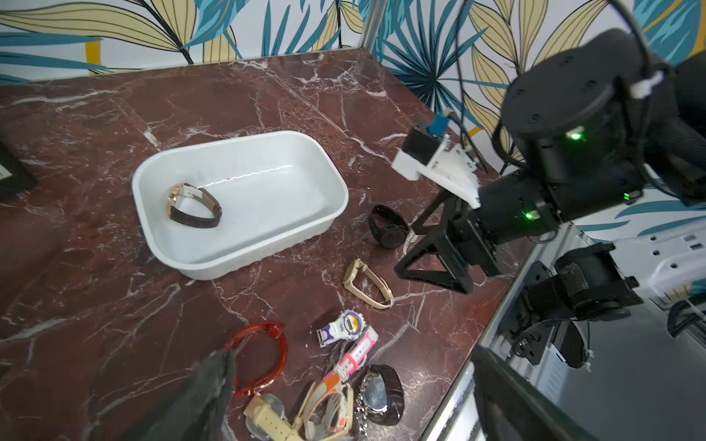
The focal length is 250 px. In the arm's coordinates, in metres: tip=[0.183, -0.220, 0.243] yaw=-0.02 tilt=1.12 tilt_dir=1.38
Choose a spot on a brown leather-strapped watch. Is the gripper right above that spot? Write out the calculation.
Brown leather-strapped watch: at (185, 189)
Going straight down, the gripper lands at: (284, 391)
Gap right in the picture ≈ -0.170 m
Gap up in the picture ≈ 0.216 m
Picture right, in the arm's axes = (cos(yaw), sin(yaw)) = (cos(-0.02), sin(-0.02)) = (1.000, -0.020)
Picture up, in the arm's axes = (-sin(yaw), cos(yaw)) = (0.020, 1.000)
Move = gap right × picture right + gap up × picture up = -0.170 × (1.000, -0.020) + 0.216 × (0.020, 1.000) = (-0.166, 0.219) m
Goal = tip + move = (0.183, -0.220) + (-0.166, 0.219) = (0.017, -0.001) m
Distance to move = √((-0.166)² + 0.219²) = 0.275 m
Lined up (within 0.02 m)? 0.275 ≥ 0.02, so no
